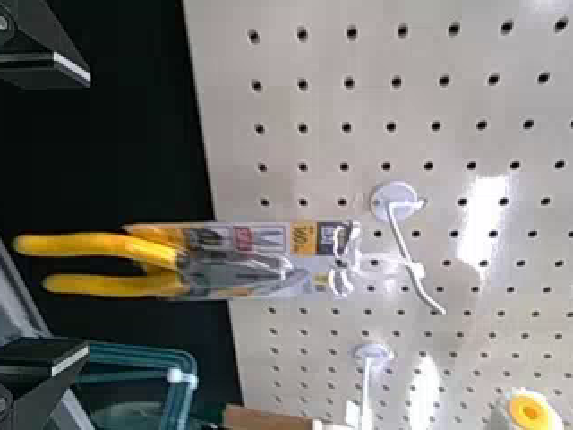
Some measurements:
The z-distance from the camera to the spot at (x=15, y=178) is 333 millimeters.
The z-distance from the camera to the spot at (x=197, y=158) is 309 millimeters.
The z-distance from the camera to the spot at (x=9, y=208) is 352 millimeters.
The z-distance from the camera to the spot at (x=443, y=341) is 374 millimeters.
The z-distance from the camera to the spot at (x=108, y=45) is 267 millimeters.
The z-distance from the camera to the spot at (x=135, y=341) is 444 millimeters.
